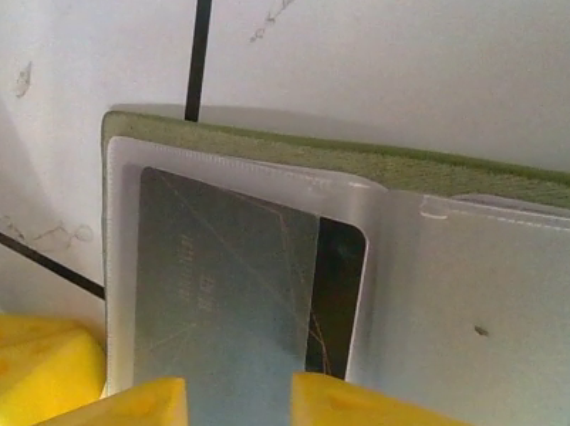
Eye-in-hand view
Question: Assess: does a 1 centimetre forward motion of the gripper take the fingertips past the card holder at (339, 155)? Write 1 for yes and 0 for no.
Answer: 0

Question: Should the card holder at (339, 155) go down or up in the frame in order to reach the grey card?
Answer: down

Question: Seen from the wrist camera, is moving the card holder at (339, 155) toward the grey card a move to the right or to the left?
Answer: left

